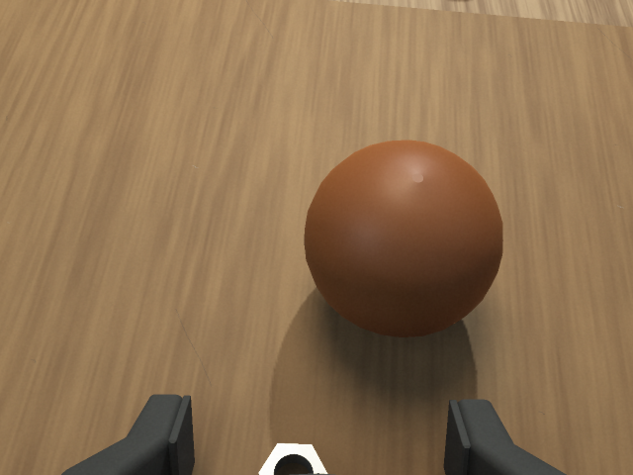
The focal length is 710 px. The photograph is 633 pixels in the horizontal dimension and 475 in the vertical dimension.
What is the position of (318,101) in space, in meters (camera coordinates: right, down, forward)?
(0.001, -0.052, 0.275)

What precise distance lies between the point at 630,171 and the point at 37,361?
0.698ft

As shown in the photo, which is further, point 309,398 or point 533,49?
point 533,49

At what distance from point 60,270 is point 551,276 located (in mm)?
160

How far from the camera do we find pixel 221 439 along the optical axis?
0.202m

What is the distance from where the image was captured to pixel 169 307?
22.4 cm

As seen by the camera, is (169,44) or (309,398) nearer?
(309,398)

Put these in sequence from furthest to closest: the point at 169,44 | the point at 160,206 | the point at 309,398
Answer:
the point at 169,44 → the point at 160,206 → the point at 309,398

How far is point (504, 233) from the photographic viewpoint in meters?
0.245

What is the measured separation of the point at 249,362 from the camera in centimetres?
21.5

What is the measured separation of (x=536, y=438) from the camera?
8.11 inches

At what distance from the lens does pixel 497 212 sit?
0.640 feet

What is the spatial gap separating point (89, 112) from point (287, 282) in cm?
10.4

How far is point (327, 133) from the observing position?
266 millimetres

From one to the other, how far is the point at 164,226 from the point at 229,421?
72mm

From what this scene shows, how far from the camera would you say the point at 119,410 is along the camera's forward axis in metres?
0.205

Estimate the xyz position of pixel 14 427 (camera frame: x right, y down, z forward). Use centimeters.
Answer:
(-8.5, 5.4, 20.1)
